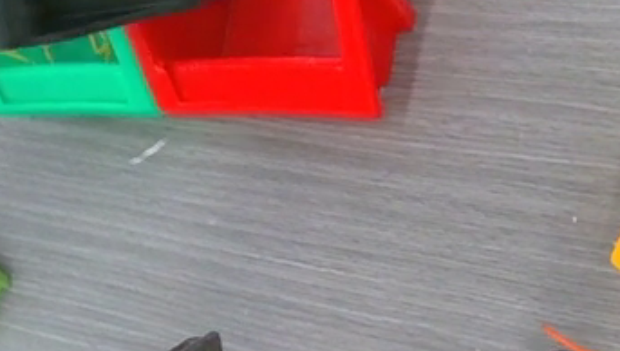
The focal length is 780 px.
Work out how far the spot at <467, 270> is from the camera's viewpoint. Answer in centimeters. Somewhere near 34.3 centimeters.
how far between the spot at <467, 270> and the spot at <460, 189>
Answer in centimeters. Just about 3.8 centimeters.
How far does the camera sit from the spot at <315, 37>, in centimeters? 41.2 centimeters, roughly.
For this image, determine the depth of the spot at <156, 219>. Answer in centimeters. It's about 43.2 centimeters away.
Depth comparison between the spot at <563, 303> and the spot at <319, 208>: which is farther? the spot at <319, 208>
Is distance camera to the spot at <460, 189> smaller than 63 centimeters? yes
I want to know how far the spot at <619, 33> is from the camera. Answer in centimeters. 34.1 centimeters from the camera.
